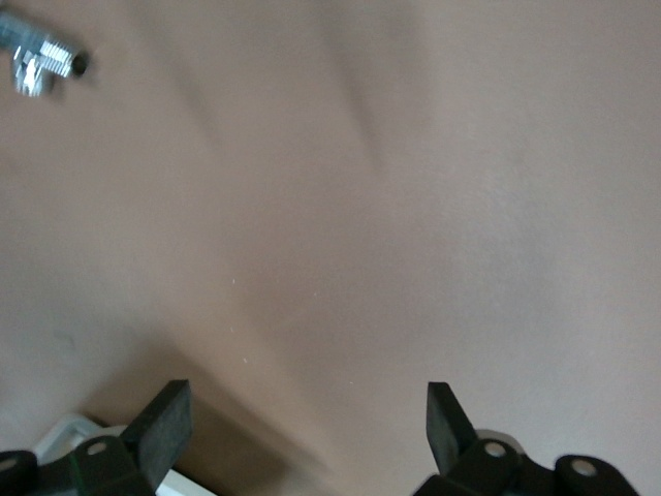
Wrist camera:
Operator: Locate a small metal fitting with one point.
Robot: <36, 58>
